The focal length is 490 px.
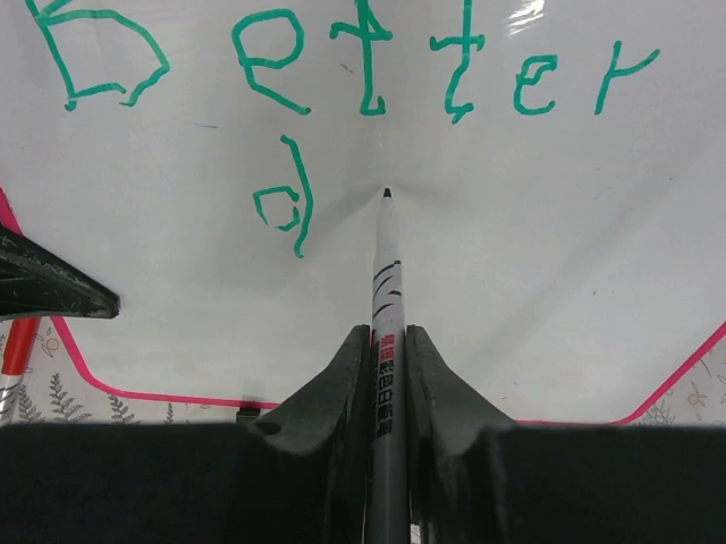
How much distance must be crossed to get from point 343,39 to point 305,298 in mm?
122

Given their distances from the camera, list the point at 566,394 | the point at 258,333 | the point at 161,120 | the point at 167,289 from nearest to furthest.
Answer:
the point at 161,120 < the point at 167,289 < the point at 258,333 < the point at 566,394

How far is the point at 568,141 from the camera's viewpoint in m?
0.176

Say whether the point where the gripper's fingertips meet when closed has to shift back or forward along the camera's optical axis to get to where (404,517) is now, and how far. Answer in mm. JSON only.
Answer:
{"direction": "back", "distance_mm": 60}

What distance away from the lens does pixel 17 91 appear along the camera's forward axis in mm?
169

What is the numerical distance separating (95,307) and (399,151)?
0.161 metres

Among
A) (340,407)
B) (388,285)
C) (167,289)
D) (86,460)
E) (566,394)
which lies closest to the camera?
(86,460)

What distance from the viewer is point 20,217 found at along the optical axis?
0.207 metres

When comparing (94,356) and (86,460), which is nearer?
(86,460)

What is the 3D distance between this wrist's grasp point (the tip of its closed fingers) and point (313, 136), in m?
0.079

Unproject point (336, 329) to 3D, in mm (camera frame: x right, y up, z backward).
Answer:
(-13, -30, -255)

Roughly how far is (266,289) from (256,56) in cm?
10.9

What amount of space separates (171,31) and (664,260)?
0.217 m

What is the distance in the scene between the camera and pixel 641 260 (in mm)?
216

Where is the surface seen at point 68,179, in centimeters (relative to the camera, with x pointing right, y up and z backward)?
(-11.3, 3.5, -19.4)

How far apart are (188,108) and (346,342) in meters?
0.102

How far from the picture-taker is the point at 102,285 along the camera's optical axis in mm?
236

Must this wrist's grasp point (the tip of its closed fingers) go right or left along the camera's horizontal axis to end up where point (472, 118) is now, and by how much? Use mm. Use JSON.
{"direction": "right", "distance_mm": 31}

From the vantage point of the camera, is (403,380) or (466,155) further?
(466,155)

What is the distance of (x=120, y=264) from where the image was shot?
0.226 m

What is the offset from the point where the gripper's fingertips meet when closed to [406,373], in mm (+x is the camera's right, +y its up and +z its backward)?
(3, -5, 30)

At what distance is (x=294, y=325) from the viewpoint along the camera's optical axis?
0.254 m

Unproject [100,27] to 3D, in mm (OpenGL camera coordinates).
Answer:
(-80, 75, -154)

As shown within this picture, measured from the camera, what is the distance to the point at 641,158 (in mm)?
180

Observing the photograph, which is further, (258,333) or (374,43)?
(258,333)

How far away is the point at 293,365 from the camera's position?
27.9 centimetres

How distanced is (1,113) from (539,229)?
0.205 m
